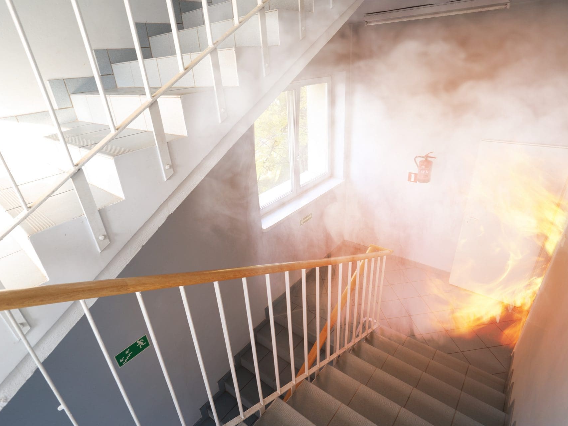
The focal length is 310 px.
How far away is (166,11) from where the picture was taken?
9.35 feet

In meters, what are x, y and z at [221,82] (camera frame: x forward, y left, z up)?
(1.45, 0.29, 0.61)

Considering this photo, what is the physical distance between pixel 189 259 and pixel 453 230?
10.7ft

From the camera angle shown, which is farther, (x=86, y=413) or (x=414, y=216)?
(x=414, y=216)

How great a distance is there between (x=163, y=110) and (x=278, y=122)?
89.1 inches

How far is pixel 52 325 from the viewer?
110cm

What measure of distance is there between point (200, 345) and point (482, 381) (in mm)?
2386

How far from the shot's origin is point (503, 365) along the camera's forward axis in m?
3.06

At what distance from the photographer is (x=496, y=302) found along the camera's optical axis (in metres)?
3.85

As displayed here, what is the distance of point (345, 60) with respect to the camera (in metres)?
3.88

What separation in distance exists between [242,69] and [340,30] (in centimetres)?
270

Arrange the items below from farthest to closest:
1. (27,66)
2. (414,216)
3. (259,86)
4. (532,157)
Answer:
1. (414,216)
2. (532,157)
3. (27,66)
4. (259,86)

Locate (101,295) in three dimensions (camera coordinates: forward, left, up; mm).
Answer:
(860, 507, -230)

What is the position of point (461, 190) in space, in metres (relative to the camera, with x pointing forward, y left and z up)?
(3.74, -2.11, 0.27)

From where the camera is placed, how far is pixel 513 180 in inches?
132

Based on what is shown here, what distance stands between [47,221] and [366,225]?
13.7ft

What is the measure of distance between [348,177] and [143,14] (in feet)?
10.3

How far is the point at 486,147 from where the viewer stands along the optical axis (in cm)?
342

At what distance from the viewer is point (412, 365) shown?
2.54 metres

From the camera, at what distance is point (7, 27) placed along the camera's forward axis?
72.0 inches

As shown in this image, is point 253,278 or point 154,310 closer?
point 154,310

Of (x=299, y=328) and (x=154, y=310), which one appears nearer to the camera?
(x=154, y=310)

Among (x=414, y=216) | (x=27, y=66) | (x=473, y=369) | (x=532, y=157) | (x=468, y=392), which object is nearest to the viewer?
(x=27, y=66)
